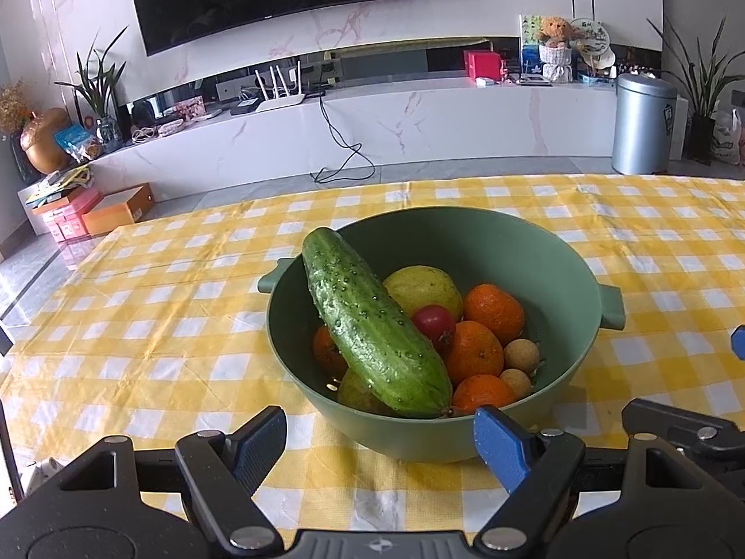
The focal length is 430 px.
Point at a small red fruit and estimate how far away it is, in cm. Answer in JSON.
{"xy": [434, 323], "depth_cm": 25.5}
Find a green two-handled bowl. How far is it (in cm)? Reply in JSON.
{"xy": [550, 273], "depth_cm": 28.2}
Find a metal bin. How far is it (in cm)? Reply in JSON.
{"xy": [643, 123], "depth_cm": 127.8}
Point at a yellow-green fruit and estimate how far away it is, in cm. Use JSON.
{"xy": [427, 289], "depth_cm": 28.3}
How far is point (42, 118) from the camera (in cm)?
152.1
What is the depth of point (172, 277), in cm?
45.4
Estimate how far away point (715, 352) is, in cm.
27.0
